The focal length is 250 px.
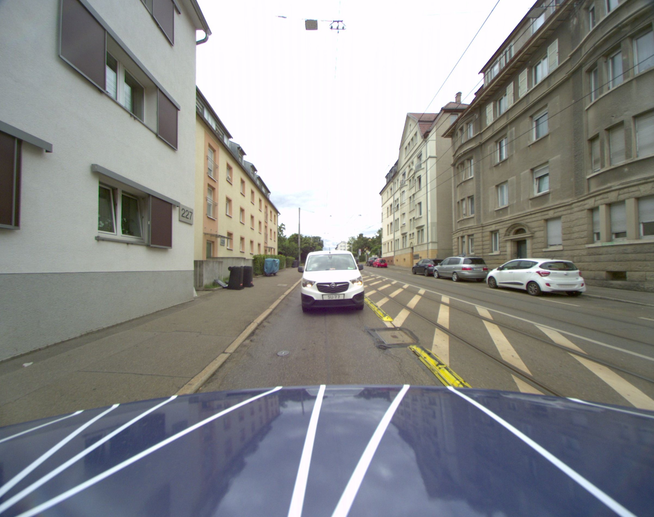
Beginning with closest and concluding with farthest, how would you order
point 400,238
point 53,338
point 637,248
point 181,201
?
point 53,338, point 181,201, point 637,248, point 400,238

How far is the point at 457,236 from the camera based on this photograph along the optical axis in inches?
897

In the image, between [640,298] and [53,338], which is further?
[640,298]

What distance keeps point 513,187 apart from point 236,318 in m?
18.6

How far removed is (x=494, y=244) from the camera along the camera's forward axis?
18742 millimetres

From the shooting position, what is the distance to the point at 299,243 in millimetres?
46623

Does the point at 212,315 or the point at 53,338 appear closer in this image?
the point at 53,338

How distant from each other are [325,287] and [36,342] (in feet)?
16.8

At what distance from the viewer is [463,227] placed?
69.7 ft

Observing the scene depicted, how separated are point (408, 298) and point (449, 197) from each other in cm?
2288

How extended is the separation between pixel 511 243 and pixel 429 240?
11.7 m

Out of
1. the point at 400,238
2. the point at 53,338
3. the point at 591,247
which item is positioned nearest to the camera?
the point at 53,338

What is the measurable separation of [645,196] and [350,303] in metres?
12.3

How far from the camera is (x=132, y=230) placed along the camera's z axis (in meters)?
6.06

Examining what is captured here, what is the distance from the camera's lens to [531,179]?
597 inches

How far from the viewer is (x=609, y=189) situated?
34.5 feet

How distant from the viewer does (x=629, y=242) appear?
983 cm

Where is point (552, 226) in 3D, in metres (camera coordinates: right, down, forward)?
(12.41, -1.74, 13.91)

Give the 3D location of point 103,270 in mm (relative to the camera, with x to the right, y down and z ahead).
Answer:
(-4393, 243, 4774)

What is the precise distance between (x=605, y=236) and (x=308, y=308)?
1333 cm

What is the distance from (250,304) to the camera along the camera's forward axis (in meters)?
8.64

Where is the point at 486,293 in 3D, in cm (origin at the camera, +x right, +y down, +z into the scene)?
(685, 149, 1075)

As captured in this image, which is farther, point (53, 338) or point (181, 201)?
point (181, 201)
